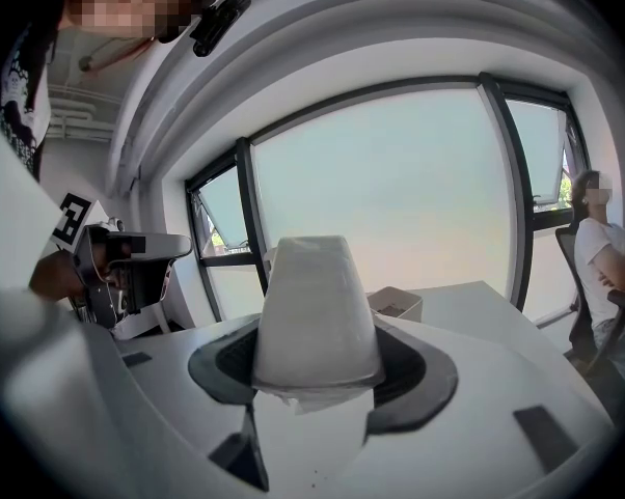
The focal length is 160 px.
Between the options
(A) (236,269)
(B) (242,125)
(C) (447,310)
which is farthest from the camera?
(A) (236,269)

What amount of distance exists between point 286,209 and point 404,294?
0.87 m

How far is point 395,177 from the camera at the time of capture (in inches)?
28.47

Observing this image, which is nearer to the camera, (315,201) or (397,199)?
(397,199)

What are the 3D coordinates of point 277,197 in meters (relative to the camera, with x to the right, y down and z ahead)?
(-0.241, -0.355, 1.037)

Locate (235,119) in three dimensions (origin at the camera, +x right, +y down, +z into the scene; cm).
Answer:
(-47.6, -77.2, 72.6)

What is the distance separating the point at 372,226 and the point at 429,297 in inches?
19.45

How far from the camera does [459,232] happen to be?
0.64m

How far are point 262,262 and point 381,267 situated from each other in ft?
2.56

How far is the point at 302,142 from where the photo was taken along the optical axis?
885 mm

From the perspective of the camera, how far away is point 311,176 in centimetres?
91.1

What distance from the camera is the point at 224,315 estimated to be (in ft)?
5.41

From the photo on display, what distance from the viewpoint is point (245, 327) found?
0.278 ft

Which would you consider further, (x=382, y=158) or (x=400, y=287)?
(x=400, y=287)

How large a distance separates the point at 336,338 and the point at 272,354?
0.115 feet

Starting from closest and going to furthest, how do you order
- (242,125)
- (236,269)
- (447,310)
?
(447,310) → (242,125) → (236,269)

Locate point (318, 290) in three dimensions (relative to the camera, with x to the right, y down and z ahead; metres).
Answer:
(0.004, 0.027, 0.100)

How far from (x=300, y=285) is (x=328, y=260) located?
27 mm

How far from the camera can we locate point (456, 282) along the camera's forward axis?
2.263 ft

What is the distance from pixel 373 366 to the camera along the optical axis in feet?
0.22

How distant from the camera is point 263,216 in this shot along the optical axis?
1.10 m

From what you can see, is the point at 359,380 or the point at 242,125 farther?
the point at 242,125

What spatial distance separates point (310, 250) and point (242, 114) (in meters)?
1.06
